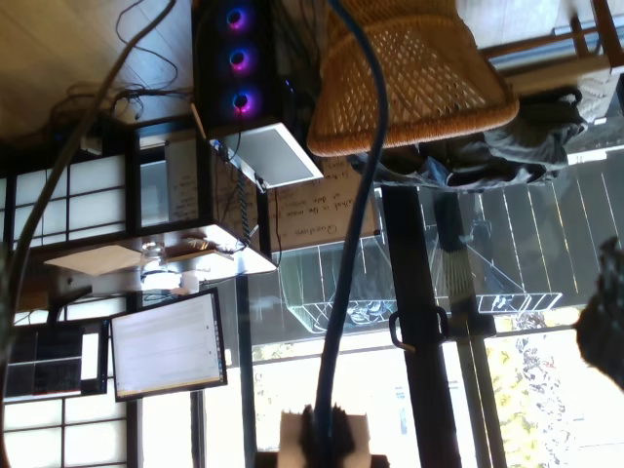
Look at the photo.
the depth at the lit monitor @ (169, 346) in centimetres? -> 207
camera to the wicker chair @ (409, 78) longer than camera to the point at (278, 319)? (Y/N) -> N
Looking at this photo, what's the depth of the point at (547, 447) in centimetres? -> 297
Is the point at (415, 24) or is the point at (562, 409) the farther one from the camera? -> point at (562, 409)
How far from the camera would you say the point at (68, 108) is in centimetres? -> 240
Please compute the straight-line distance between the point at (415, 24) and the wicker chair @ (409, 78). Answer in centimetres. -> 17
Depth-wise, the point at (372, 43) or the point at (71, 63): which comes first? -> point at (372, 43)
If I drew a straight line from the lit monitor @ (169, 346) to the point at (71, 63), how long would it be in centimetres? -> 105
